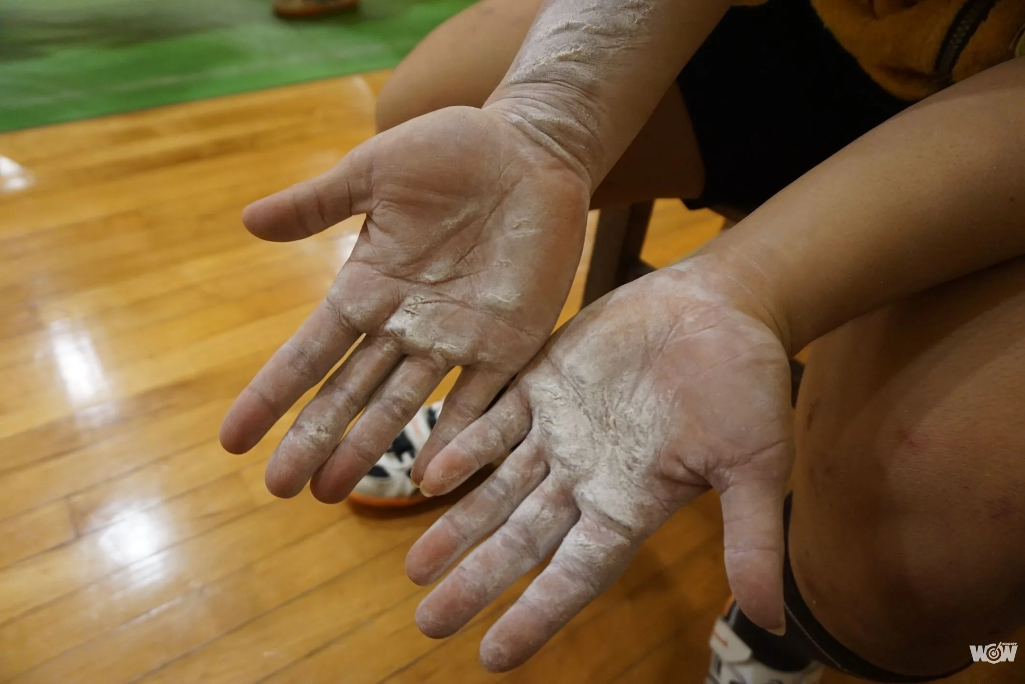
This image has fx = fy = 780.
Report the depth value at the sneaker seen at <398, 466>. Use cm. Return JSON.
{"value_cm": 55}

